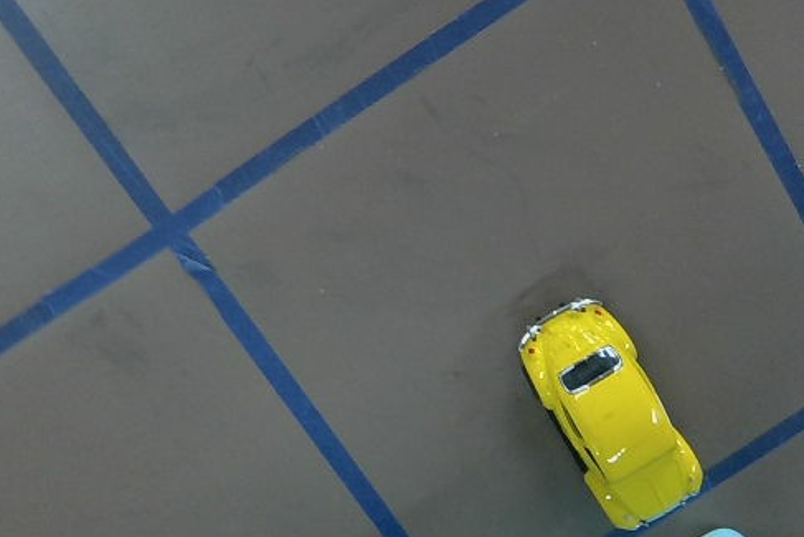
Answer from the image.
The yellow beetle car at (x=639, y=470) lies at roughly 325 millimeters from the camera.
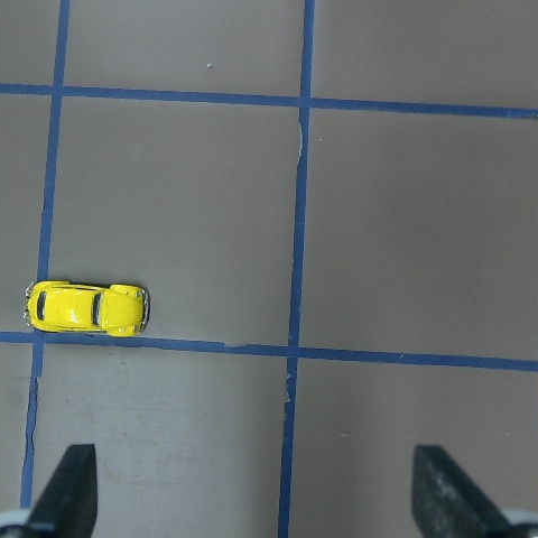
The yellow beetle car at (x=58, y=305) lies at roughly 459 millimeters from the camera.
